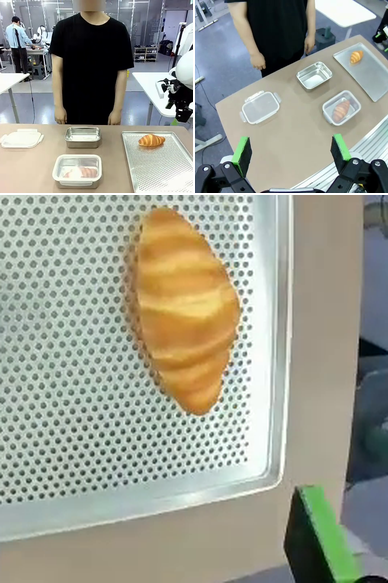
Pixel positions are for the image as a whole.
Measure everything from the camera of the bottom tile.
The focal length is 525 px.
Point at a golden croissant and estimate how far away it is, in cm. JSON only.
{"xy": [185, 309], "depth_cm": 32.7}
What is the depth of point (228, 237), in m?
0.378
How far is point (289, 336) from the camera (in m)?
0.399
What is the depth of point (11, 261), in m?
0.333
